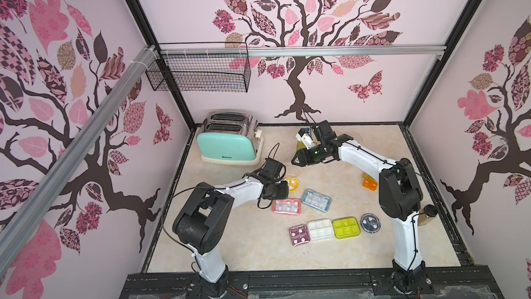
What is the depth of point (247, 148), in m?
0.97
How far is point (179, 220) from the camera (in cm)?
49.0
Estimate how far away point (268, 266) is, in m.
0.80
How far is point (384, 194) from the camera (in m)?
0.56
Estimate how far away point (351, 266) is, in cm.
79.7
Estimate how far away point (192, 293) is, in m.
0.74
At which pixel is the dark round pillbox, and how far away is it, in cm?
(369, 222), 88.2 cm
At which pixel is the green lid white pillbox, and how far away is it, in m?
(347, 228), 0.864 m
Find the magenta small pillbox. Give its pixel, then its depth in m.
(299, 235), 0.840 m
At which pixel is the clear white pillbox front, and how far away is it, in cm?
(322, 229), 86.9 cm
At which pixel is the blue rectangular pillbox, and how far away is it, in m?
(314, 199), 0.939 m
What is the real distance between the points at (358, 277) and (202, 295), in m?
0.52
